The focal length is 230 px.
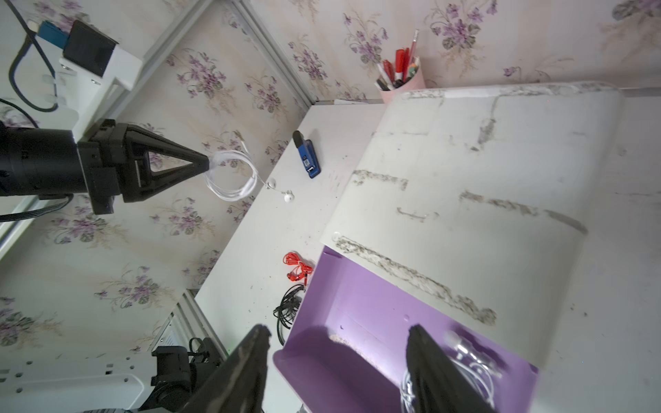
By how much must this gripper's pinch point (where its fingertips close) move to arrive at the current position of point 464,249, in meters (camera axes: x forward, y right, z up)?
(0.073, 0.095, 0.021)

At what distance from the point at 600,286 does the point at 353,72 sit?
639 millimetres

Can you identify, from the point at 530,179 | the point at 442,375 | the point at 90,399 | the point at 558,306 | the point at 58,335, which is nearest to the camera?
the point at 442,375

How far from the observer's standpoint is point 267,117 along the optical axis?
0.792m

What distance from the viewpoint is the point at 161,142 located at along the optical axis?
0.818ft

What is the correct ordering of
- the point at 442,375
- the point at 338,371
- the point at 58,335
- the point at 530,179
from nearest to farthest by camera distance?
the point at 442,375 < the point at 530,179 < the point at 338,371 < the point at 58,335

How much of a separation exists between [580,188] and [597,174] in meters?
0.016

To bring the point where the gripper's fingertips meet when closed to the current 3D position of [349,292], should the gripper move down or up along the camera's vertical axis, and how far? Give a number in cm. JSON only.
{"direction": "down", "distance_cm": 4.7}

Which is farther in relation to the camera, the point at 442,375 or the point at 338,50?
the point at 338,50

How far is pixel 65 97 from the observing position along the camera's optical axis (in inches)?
8.00

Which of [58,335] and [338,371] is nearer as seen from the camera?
[338,371]

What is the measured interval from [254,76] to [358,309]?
72.9 centimetres

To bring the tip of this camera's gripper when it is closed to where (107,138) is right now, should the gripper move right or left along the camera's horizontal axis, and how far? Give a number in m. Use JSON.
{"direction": "left", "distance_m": 0.202}

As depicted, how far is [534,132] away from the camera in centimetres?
17.6

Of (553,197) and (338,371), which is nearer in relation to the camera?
(553,197)

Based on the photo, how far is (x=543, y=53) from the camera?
0.402 m

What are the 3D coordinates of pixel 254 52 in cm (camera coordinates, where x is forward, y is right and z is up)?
(71.3, -24.1, 43.9)

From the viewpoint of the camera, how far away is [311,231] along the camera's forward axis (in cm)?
56.8

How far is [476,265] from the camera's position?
0.161 m

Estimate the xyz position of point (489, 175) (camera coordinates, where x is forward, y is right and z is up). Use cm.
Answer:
(18.1, 12.2, 2.2)

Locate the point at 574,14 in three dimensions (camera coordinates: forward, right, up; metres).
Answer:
(0.348, 0.363, 0.267)

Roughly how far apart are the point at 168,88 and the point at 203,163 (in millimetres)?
464

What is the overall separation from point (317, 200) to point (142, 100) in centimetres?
47.8

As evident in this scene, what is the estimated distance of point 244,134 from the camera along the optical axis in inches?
29.58

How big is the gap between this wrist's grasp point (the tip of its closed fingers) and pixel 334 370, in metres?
0.207

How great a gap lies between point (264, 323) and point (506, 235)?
1.649ft

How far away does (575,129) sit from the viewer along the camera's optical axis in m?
0.163
